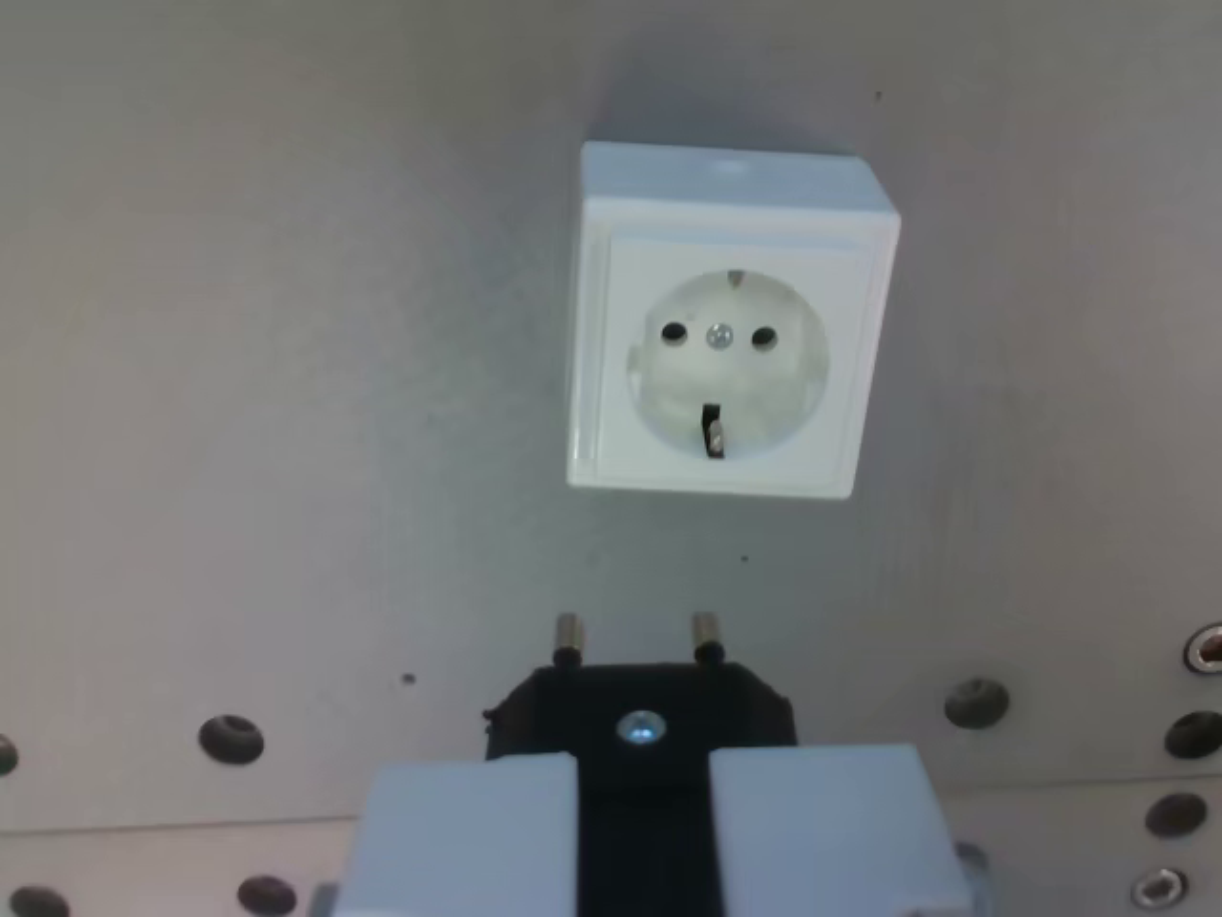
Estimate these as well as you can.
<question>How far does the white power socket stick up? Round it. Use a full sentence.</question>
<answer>The white power socket rises 0.05 metres from the work surface.</answer>
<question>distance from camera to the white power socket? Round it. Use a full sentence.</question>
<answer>The camera sees the white power socket at a depth of 0.24 metres.</answer>
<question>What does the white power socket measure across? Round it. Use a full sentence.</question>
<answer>From the image, the width of the white power socket is estimated at 0.06 metres.</answer>
